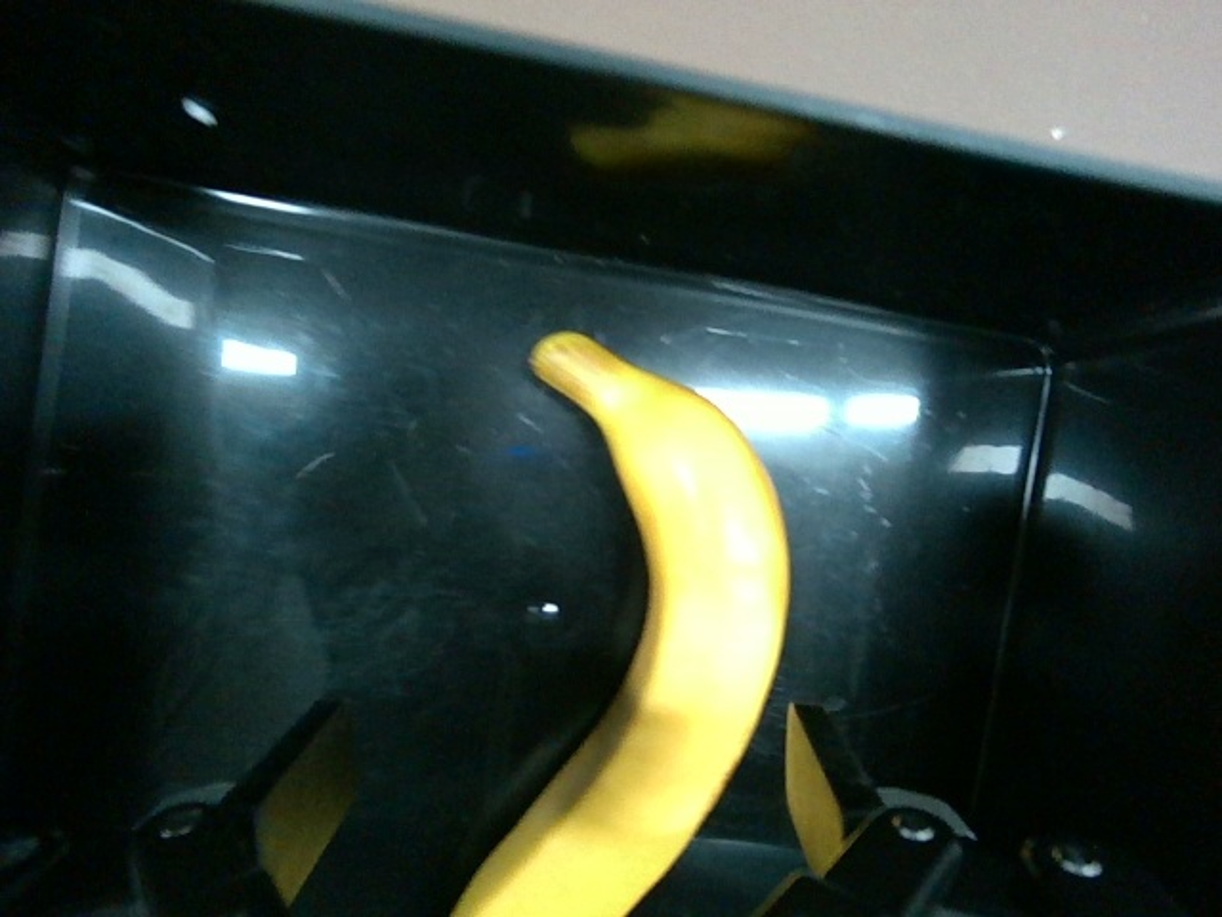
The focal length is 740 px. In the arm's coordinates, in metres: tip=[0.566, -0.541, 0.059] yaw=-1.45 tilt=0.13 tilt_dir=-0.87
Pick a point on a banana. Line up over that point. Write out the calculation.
Banana: pixel (625, 803)
Where the gripper would land: (562, 668)
Error right in the picture ≈ 0.014 m
Error up in the picture ≈ -0.024 m
Picture right, in the arm's axes = (cos(yaw), sin(yaw)) = (cos(-1.45), sin(-1.45)) = (0.121, -0.993)
Picture up, in the arm's axes = (-sin(yaw), cos(yaw)) = (0.993, 0.121)
Move = error right · picture right + error up · picture up = 0.014 · (0.121, -0.993) + (-0.024) · (0.993, 0.121) = (-0.022, -0.017) m
Target = tip + move = (0.566, -0.541) + (-0.022, -0.017) = (0.544, -0.558) m
Distance to move = √((-0.022)² + (-0.017)²) = 0.028 m
Lined up to begin with (within 0.02 m)? 0.028 ≥ 0.02, so no
